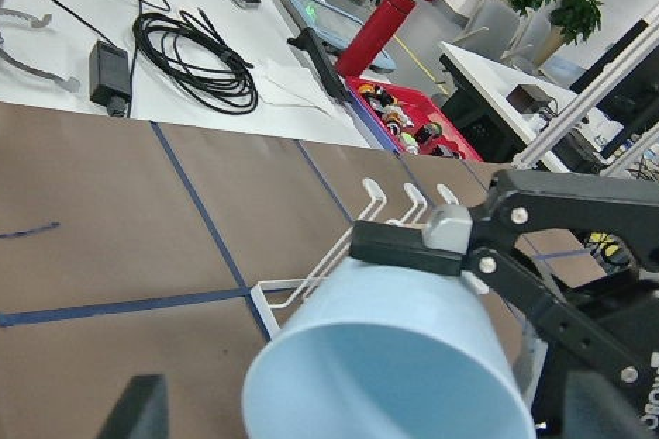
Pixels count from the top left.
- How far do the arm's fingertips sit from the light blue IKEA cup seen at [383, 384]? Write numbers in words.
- seven centimetres
